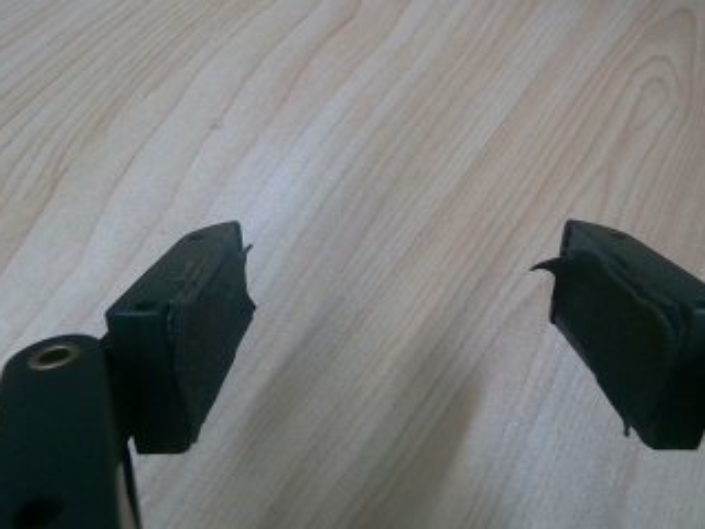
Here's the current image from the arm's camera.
Seen from the camera, of the surface at (503, 470) and the surface at (662, 146) the further one is the surface at (662, 146).
Seen from the camera, the surface at (177, 408) lies at a depth of 75 millimetres.
Taking depth into account, the surface at (448, 69) and the surface at (446, 344) are 103 millimetres apart.
In camera coordinates, the surface at (448, 69) has a depth of 172 millimetres.
From where the picture was taken, the surface at (545, 256) is about 141 millimetres away.
The real-world distance between the surface at (662, 146) and the surface at (545, 256) is approximately 68 millimetres.
The camera's distance to the surface at (446, 344) comes out to 127 millimetres.
